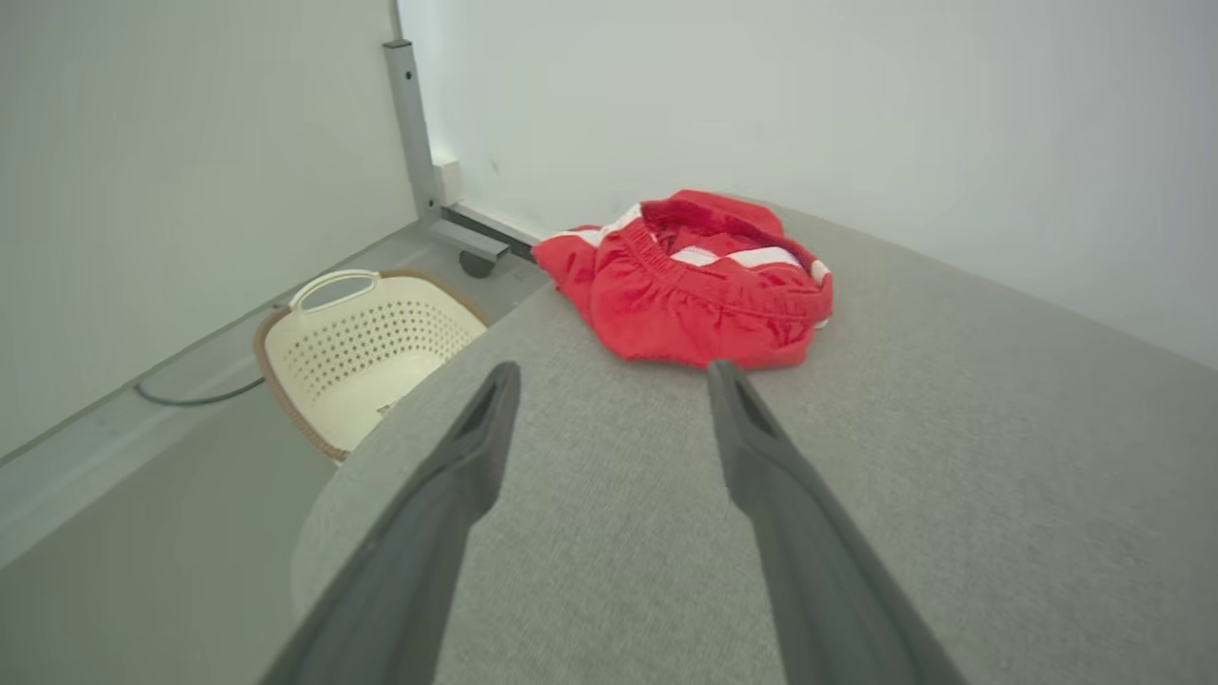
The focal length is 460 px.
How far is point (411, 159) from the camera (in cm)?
82.3
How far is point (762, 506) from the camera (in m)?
0.08
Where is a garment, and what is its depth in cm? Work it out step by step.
Location: (691, 283)
Edge pixels: (555, 279), (832, 279)
Size in pixels = 832 - 555 = 277 px
Real size ≈ 19.6 cm
Depth = focal length × real size / size in pixels = 460 × 19.6 / 277 = 32.5 cm
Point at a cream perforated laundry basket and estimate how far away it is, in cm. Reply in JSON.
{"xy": [348, 350], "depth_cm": 68.0}
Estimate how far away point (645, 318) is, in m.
0.29
